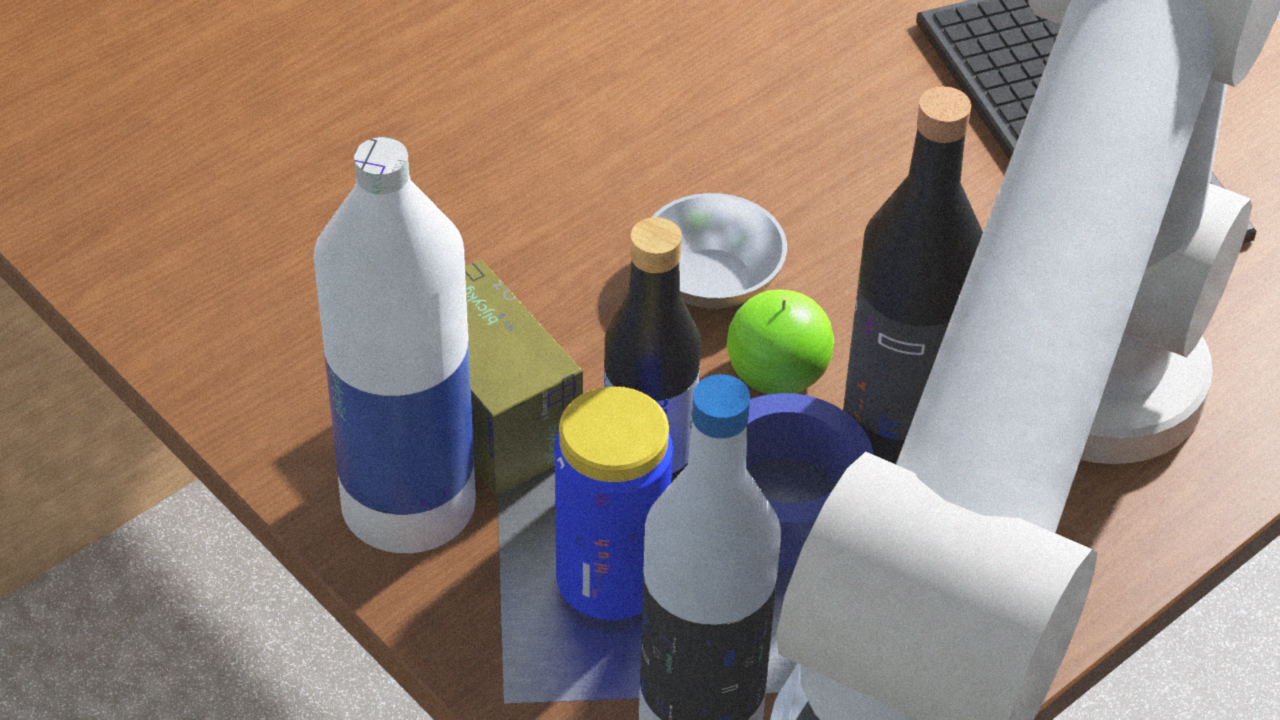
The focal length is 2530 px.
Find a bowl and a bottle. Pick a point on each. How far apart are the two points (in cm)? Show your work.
Bowl: pixel (725, 248), depth ≈ 181.3 cm
Bottle: pixel (396, 358), depth ≈ 149.3 cm
Offset across the image ≈ 21.9 cm
Depth offset = 181.3 − 149.3 = 32.0 cm
Straight-line distance = √(offset across the image² + depth offset²) = √(21.9² + 32.0²) = 38.8 cm
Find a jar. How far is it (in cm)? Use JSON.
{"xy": [607, 497], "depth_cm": 150.1}
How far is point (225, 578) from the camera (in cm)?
277.9
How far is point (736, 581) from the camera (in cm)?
139.0
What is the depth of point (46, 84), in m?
1.923
